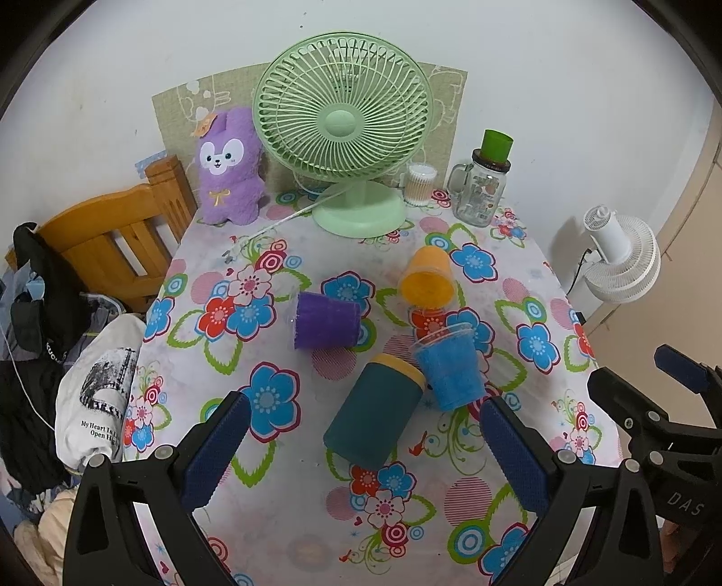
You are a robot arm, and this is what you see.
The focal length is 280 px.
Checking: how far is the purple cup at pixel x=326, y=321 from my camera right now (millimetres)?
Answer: 298 millimetres.
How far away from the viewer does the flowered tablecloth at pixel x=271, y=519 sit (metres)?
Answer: 0.22 metres.
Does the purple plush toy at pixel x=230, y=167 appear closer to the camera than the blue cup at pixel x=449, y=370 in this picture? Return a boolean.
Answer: False
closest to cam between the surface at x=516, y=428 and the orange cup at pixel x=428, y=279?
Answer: The surface at x=516, y=428.
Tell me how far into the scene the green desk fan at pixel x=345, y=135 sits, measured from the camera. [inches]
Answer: 11 inches.
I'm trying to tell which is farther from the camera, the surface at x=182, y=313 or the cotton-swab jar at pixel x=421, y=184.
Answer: The cotton-swab jar at pixel x=421, y=184.
